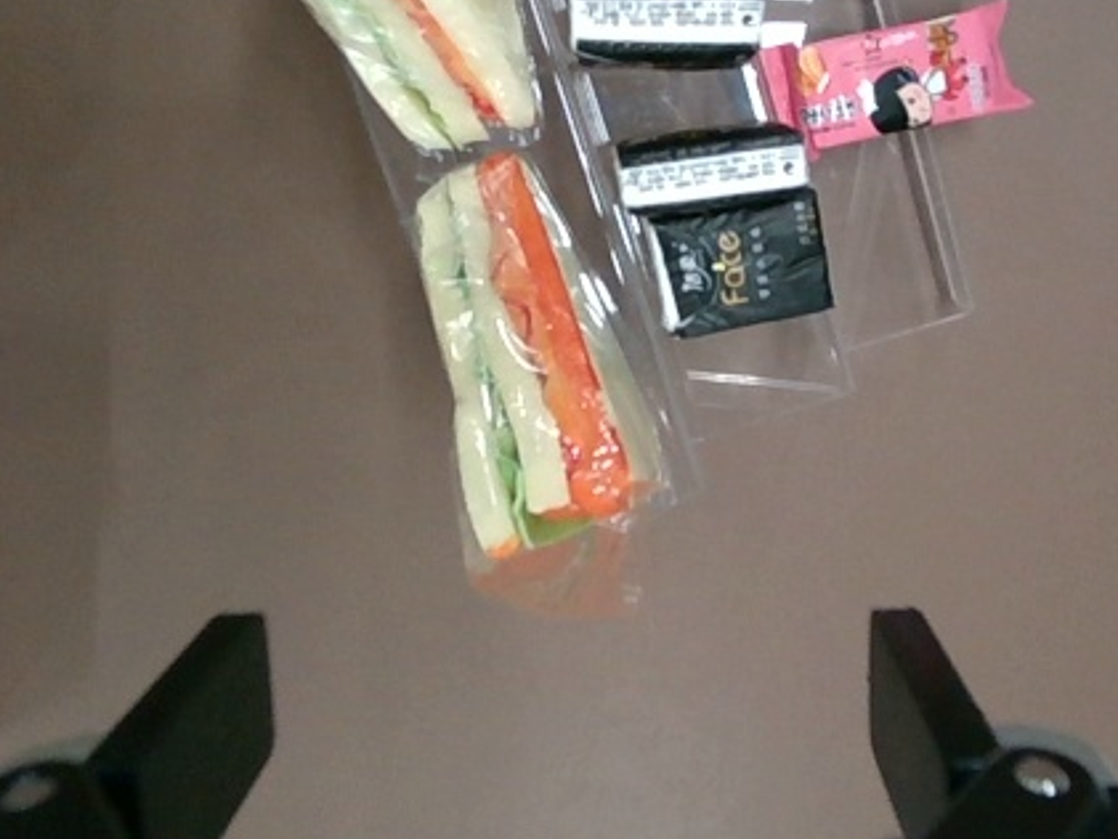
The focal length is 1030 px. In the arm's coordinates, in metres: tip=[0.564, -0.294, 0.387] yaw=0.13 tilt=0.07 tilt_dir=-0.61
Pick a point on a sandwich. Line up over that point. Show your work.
Sandwich: at (540, 378)
Going straight down, the gripper lands at: (586, 339)
Gap right in the image ≈ -0.015 m
Gap up in the image ≈ -0.010 m
Image right, in the arm's axes = (cos(yaw), sin(yaw)) = (cos(0.13), sin(0.13)) = (0.992, 0.130)
Image up, in the arm's axes = (-sin(yaw), cos(yaw)) = (-0.130, 0.992)
Move = gap right × image right + gap up × image up = -0.015 × (0.992, 0.130) + (-0.010) × (-0.130, 0.992) = (-0.014, -0.012) m
Goal = tip + move = (0.564, -0.294) + (-0.014, -0.012) = (0.550, -0.306) m
Length of the move = √((-0.014)² + (-0.012)²) = 0.018 m
Lined up before moving (within 0.02 m)? 0.018 < 0.02, so yes
